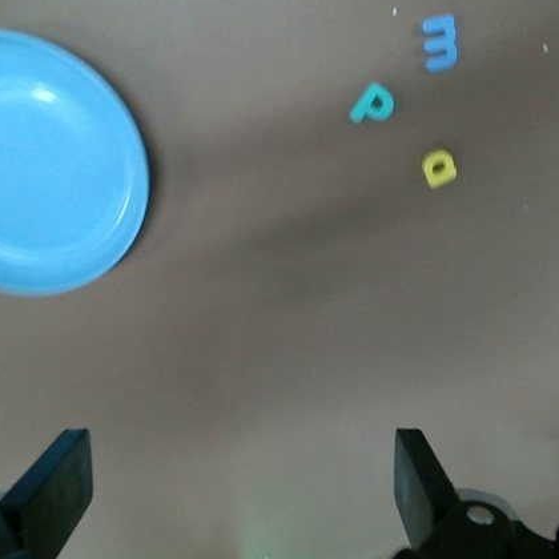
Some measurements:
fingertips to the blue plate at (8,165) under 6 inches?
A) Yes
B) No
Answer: B
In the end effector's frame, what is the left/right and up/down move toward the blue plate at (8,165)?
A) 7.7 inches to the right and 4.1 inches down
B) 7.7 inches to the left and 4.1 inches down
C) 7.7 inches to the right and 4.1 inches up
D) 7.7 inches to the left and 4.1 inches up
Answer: D
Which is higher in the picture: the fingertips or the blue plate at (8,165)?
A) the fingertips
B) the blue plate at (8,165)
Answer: B
